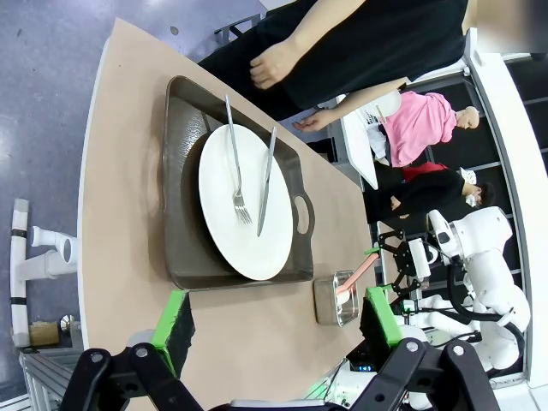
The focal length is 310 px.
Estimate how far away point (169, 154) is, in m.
0.39
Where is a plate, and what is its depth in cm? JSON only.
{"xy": [218, 197], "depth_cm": 44.2}
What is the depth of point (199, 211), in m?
0.42
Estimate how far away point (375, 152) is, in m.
2.25
